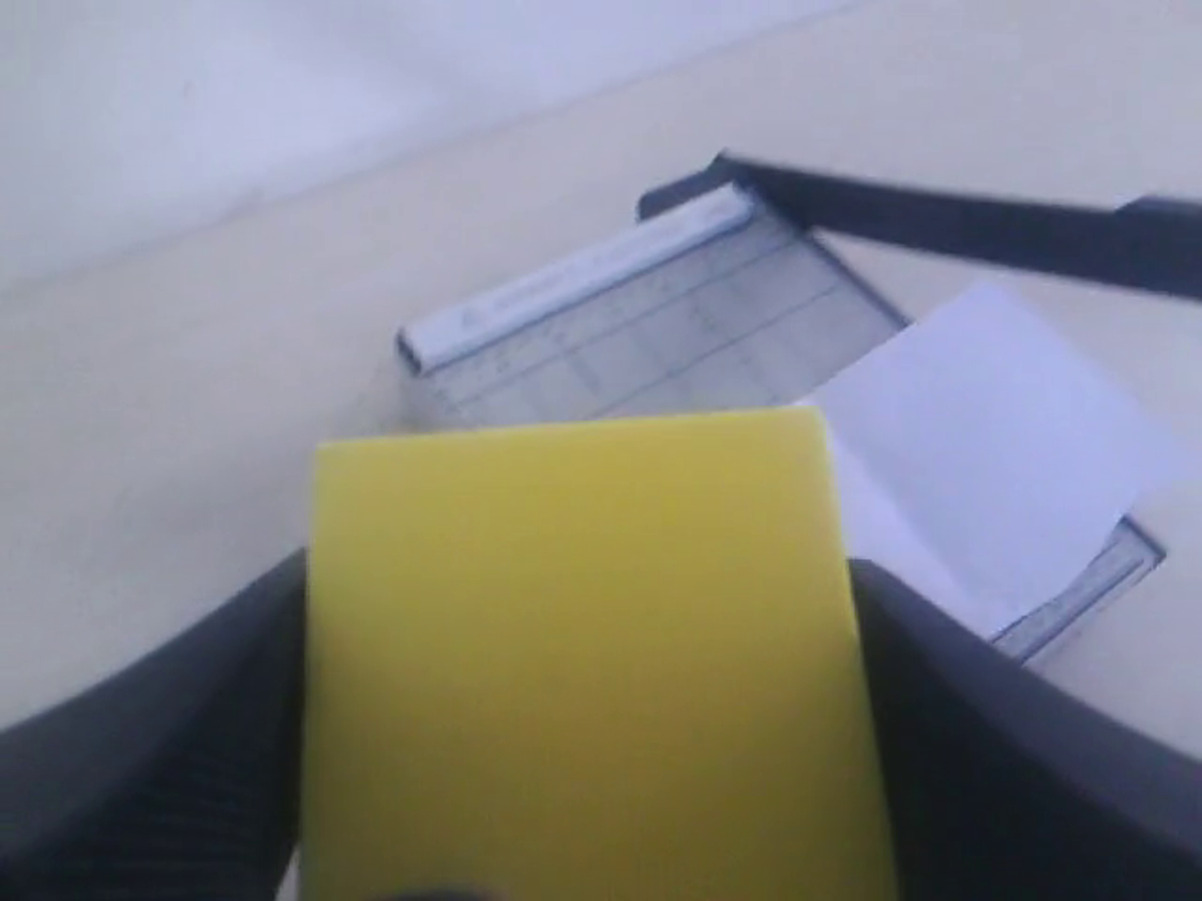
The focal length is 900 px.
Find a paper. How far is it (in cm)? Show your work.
Position in the image: (990, 455)
Edges: (870, 355), (1082, 567)
Size in the image = √((1082 − 870)² + (567 − 355)²) = 300 px
Actual size ≈ 10.3 cm
Depth = focal length × actual size / size in the image = 900 × 10.3 / 300 = 30.9 cm
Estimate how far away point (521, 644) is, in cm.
10.1
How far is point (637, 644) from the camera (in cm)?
10.1
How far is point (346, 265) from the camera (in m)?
0.426
